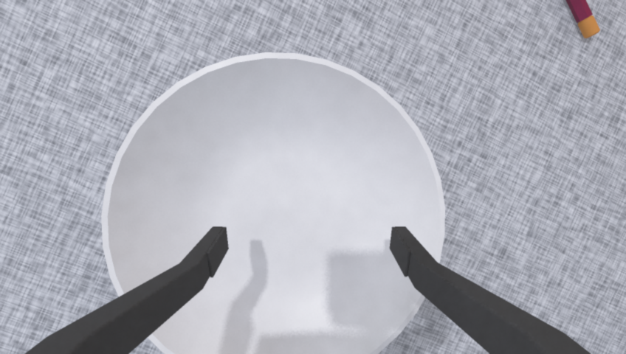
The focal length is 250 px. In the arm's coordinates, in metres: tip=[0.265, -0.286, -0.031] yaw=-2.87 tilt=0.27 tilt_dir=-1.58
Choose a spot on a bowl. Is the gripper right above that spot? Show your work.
Bowl: pixel (281, 203)
Where the gripper would land: (304, 218)
Gap right in the image ≈ -0.015 m
Gap up in the image ≈ 0.012 m
Image right, in the arm's axes = (cos(yaw), sin(yaw)) = (cos(-2.87), sin(-2.87)) = (-0.963, -0.268)
Image up, in the arm's axes = (-sin(yaw), cos(yaw)) = (0.268, -0.963)
Move = gap right × image right + gap up × image up = -0.015 × (-0.963, -0.268) + 0.012 × (0.268, -0.963) = (0.018, -0.008) m
New position = tip + move = (0.265, -0.286) + (0.018, -0.008) = (0.283, -0.294) m
Distance to move = √(0.018² + (-0.008)²) = 0.01970 m
Lined up (within 0.02 m)? 0.01970 < 0.02, so yes
